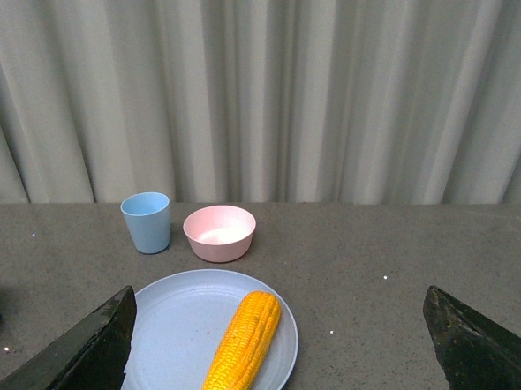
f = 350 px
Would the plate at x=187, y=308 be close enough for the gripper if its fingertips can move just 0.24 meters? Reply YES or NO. NO
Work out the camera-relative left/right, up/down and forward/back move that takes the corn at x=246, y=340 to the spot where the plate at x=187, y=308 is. 0.078 meters to the left / 0.007 meters up / 0.099 meters forward
